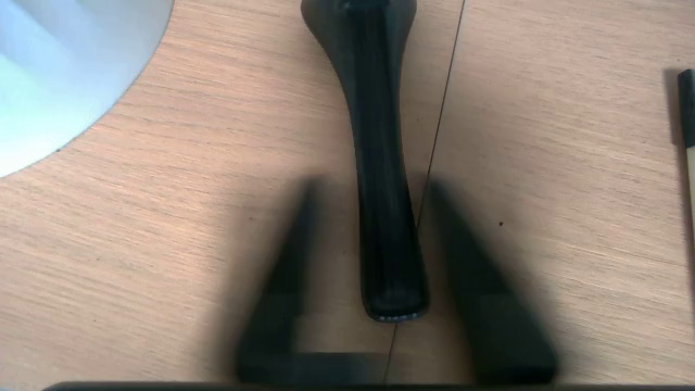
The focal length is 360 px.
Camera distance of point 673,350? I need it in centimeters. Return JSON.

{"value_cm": 13.0}

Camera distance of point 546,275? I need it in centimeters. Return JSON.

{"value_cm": 13.7}

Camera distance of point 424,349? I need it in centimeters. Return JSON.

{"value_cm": 12.4}

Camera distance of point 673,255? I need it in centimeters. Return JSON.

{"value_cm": 13.4}

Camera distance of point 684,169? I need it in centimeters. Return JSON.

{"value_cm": 13.8}

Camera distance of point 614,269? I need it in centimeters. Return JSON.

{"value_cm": 13.6}

